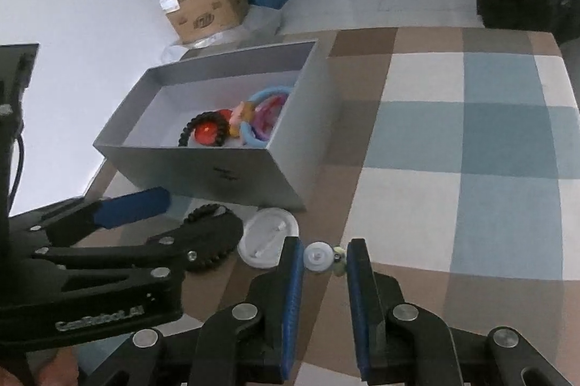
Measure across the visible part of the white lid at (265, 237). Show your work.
Physical size ≈ 4.2 cm
Edges: (247, 263), (285, 210)
Size in pixels = √((285 - 247)² + (263 - 210)²) = 65 px
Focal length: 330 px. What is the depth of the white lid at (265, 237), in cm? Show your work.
Distance = focal length · physical size / size in pixels = 330 · 4.2 / 65 = 21.3 cm
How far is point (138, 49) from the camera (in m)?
1.022
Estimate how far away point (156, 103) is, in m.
0.290
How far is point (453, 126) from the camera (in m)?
0.212
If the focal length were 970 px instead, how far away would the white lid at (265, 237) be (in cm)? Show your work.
Distance = focal length · physical size / size in pixels = 970 · 4.2 / 65 = 62.7 cm
